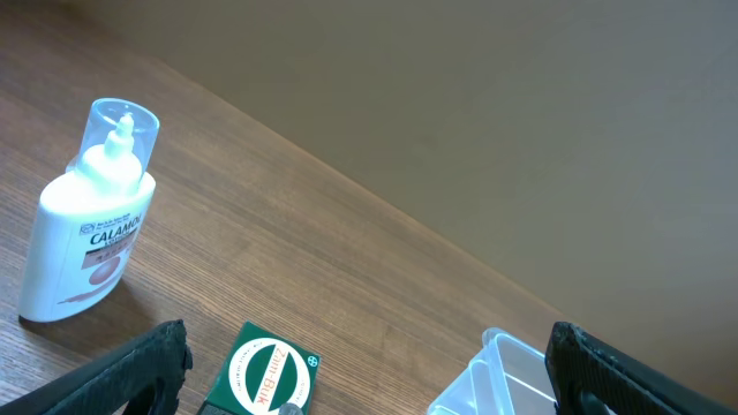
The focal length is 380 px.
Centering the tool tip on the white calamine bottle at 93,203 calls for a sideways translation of 138 millimetres to the left.
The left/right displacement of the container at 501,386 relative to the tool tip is 86 millimetres to the right.
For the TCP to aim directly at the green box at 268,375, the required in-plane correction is 65 millimetres to the left and 129 millimetres down.
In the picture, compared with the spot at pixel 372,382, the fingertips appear higher.
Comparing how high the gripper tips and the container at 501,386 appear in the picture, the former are higher.
